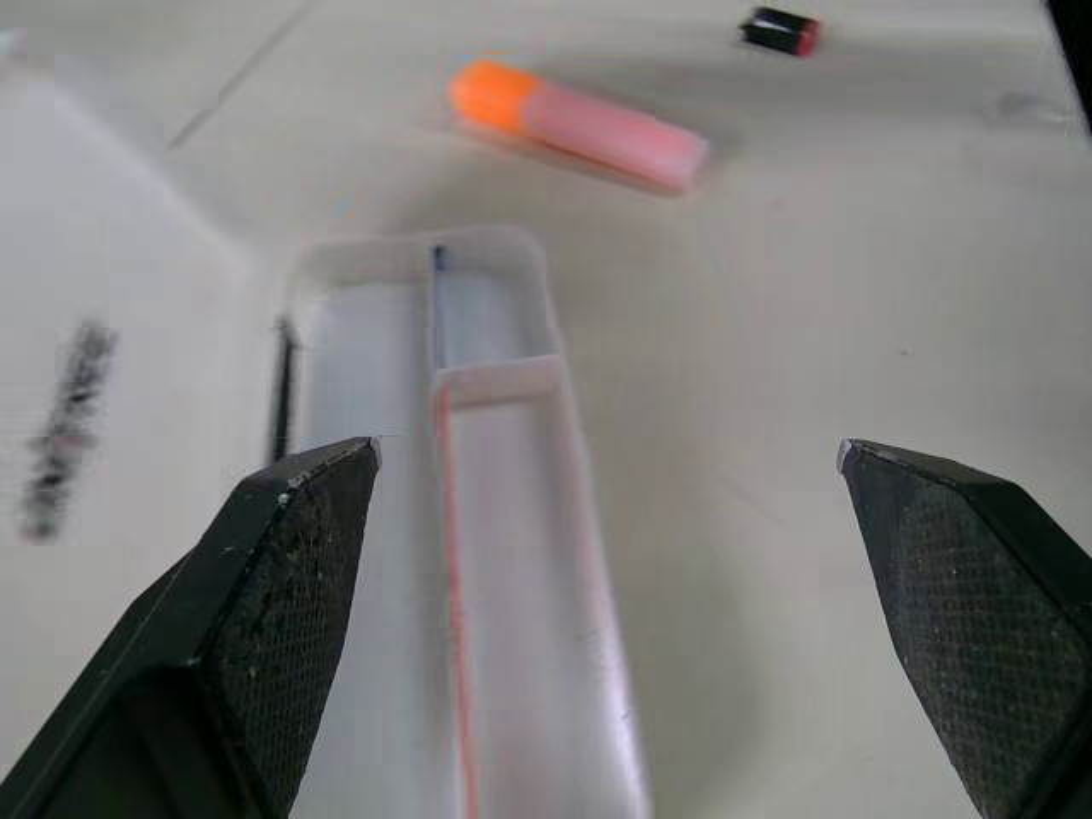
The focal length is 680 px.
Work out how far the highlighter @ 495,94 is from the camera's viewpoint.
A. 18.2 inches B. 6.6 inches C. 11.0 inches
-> C
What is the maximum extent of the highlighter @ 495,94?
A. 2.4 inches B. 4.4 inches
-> B
